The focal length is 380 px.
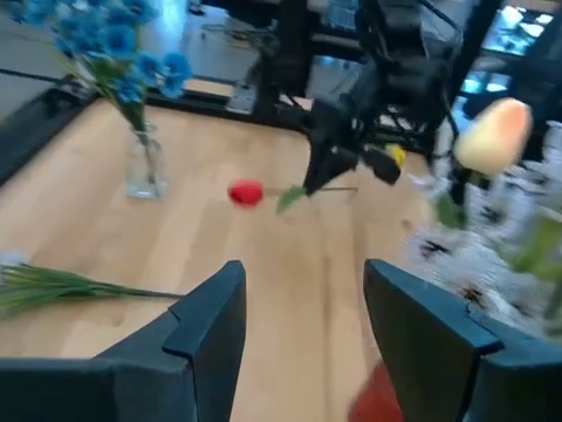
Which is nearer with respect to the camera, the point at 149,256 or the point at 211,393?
the point at 211,393

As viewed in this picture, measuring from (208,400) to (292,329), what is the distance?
414 mm

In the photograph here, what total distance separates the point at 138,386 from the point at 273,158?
28.55 inches

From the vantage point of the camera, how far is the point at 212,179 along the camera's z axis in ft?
2.198

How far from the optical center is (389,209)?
695 millimetres

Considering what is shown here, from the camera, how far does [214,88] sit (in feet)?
3.065

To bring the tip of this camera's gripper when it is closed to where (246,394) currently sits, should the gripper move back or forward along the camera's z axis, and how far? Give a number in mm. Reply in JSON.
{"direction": "forward", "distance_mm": 288}

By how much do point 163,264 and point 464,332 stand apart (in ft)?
1.593

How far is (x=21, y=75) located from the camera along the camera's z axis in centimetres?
273.0

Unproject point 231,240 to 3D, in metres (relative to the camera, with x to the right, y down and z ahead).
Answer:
(-0.075, 0.044, 0.564)

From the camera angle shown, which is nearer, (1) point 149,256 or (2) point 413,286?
(2) point 413,286

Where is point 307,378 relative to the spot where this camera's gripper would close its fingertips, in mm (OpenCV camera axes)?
(23, 167, 314)

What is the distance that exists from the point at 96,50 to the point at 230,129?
0.417 metres

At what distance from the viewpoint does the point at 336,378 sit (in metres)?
0.430

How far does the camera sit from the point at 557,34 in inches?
81.21

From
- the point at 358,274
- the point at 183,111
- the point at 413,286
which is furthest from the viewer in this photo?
the point at 183,111

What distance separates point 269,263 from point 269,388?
181 millimetres

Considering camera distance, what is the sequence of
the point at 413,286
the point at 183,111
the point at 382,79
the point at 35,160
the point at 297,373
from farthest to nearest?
the point at 183,111, the point at 35,160, the point at 382,79, the point at 297,373, the point at 413,286

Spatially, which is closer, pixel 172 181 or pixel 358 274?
pixel 358 274

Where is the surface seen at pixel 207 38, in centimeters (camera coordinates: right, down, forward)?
(-69.9, -163.9, 357.5)

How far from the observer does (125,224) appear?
551 millimetres

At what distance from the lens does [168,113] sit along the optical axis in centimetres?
82.4

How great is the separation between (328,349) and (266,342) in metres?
0.075

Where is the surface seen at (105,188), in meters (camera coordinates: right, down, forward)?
(-0.285, -0.037, 0.604)

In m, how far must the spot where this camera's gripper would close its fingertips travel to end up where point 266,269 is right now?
0.431

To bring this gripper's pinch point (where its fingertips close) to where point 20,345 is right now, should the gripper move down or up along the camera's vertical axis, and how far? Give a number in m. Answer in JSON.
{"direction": "down", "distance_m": 0.124}

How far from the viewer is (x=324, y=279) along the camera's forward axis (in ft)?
1.768
